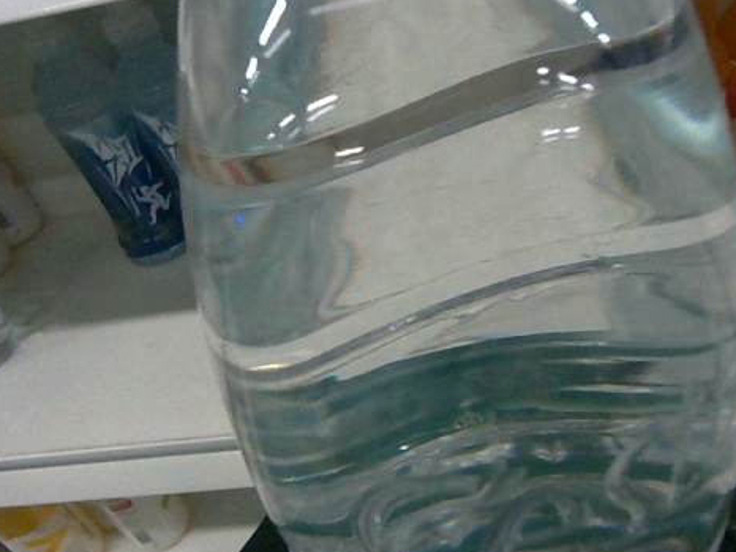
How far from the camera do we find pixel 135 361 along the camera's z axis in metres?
0.504

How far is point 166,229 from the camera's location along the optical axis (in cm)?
59.7

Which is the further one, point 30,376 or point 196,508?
point 196,508

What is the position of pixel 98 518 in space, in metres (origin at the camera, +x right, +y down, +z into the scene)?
(-0.289, 0.262, 0.718)

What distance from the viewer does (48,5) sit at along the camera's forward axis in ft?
0.776

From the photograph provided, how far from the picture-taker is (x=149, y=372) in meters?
0.489

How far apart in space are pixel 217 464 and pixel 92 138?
0.965ft

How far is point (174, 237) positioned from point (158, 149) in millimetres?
94

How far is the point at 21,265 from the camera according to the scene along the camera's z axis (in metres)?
0.679

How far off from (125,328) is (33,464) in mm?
126

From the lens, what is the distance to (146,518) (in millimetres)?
669

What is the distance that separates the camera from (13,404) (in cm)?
50.0

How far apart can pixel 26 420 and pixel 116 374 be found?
66 millimetres

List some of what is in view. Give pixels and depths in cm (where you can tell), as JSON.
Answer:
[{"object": "white shelf", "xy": [92, 391], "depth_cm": 48.8}, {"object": "water bottle", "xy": [461, 265]}]

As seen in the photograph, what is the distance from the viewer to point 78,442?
1.476 feet

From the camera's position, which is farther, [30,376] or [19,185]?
[19,185]

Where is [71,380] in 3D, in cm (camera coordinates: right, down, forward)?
(-22.4, 8.0, 50.5)
